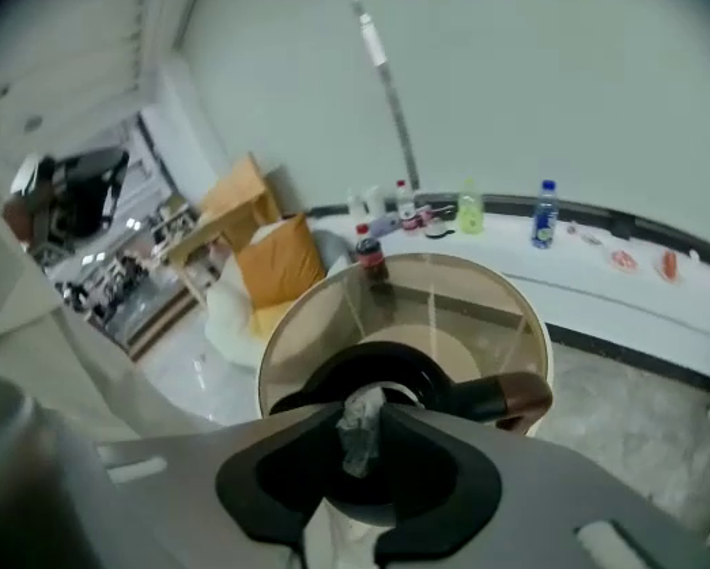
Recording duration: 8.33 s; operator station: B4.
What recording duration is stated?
8.33 s

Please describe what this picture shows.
A gripper holds a small, crumpled, pale item above a black pot with a brown handle on a round table, with bottles and other items along a white ledge behind it.

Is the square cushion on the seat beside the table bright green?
No, it is orange.

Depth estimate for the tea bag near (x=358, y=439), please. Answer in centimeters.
9.0 cm.

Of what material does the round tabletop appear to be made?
It appears to be made of transparent glass.

